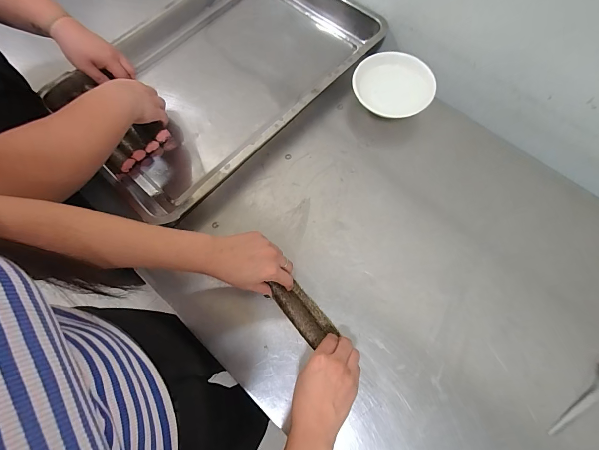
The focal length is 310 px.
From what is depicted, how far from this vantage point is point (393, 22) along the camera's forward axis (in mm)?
603

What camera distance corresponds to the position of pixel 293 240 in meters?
0.51

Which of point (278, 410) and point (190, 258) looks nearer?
point (190, 258)

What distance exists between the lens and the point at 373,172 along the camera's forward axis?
0.55 m

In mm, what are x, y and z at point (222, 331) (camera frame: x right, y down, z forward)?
(-116, 161, 467)

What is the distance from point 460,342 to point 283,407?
0.876ft

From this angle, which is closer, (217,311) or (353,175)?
(217,311)

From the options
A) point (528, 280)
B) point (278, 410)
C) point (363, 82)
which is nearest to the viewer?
point (278, 410)

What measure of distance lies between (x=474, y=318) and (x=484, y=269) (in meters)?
0.08

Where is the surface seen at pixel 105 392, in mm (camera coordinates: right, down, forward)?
(-149, 128, 237)

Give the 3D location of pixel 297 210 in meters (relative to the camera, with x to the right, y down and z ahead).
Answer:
(-0.003, -0.025, 0.527)

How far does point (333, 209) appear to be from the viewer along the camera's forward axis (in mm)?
525

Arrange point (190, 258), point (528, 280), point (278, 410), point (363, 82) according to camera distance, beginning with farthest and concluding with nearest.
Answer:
point (363, 82)
point (528, 280)
point (278, 410)
point (190, 258)

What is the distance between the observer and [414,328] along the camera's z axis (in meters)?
0.46

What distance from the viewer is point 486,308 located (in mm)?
462

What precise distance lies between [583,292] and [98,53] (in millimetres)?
876

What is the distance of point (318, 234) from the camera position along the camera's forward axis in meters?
0.51

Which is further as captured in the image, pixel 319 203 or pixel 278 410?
pixel 319 203

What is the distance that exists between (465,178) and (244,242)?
395mm

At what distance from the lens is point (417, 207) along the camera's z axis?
0.53 metres

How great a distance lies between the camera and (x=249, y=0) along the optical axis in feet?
2.31

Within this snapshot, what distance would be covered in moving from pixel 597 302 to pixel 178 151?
2.393 feet

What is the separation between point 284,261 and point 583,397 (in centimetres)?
44.9
